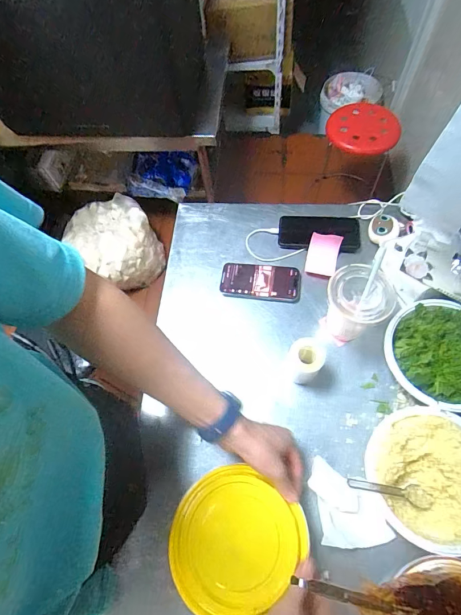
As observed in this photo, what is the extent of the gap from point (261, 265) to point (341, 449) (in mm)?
343

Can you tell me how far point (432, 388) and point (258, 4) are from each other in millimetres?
1779

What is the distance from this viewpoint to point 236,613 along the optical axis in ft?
1.296

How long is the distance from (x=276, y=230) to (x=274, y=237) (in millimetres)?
15

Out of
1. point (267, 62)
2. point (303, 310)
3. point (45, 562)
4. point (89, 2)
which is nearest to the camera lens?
point (45, 562)

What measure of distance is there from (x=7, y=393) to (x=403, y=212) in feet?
2.348

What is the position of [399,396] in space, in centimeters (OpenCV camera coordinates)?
(26.7, 14.0, 55.0)

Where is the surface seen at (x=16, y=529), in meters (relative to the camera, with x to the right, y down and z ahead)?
(-0.160, 0.166, 0.265)

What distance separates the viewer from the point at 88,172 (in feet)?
5.173

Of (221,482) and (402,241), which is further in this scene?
(402,241)

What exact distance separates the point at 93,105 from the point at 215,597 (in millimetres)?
1367

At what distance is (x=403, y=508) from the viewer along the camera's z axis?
0.481 metres

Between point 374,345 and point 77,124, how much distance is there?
1.255 metres

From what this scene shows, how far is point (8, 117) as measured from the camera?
1.225 metres

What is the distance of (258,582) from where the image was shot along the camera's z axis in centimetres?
40.8

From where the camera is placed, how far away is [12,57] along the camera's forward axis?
107.4 centimetres

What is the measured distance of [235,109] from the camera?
6.914ft

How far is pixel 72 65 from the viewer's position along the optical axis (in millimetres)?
1078

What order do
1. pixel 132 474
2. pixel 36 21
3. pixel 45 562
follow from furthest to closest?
pixel 36 21, pixel 132 474, pixel 45 562

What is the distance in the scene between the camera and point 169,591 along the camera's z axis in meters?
0.476

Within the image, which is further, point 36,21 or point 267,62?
point 267,62

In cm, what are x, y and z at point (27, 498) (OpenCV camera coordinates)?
(-15.8, 14.9, 27.5)

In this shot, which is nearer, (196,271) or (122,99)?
(196,271)
